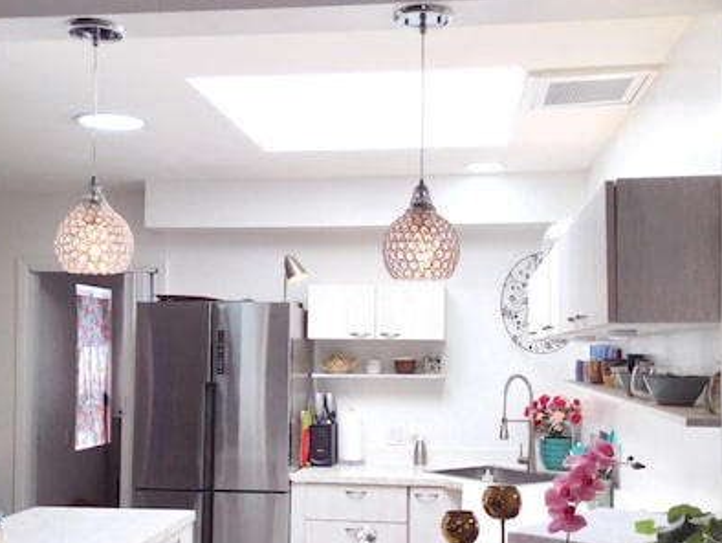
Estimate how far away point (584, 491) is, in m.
1.495
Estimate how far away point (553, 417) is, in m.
4.570
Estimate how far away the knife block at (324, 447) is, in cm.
458.6
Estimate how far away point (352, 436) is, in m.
4.730
